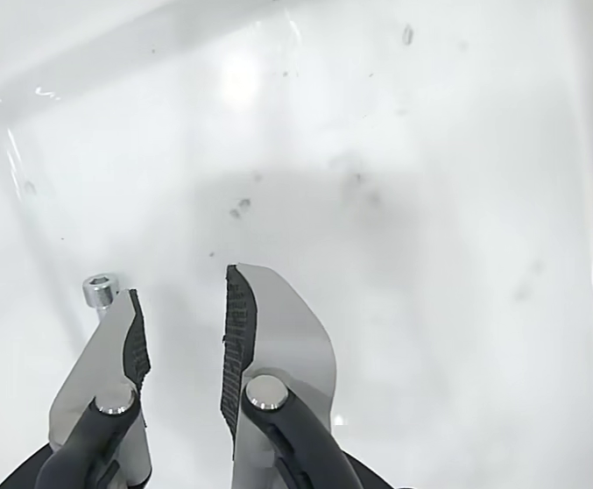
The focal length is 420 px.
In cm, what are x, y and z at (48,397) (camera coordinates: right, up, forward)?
(-10.1, -6.2, 15.1)

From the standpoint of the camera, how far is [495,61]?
5.08 inches

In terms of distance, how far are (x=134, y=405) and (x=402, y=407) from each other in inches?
4.33

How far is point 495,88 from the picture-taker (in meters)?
0.130

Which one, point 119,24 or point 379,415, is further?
point 379,415

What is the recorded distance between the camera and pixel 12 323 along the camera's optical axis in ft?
0.469

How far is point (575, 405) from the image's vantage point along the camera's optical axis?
15.2 centimetres

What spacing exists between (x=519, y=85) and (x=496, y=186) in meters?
0.028

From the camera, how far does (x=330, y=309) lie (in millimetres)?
144

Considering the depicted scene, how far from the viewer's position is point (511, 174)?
0.136 m

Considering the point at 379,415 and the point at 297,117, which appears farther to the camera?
the point at 379,415

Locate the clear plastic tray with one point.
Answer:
(477, 185)

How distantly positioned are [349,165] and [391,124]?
17mm

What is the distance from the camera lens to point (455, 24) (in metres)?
0.127

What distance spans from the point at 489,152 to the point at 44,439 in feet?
0.644

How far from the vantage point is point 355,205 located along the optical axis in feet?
0.450

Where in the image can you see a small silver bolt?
(102, 294)

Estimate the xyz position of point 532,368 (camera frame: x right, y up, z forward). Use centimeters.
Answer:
(7.8, -4.3, 15.0)
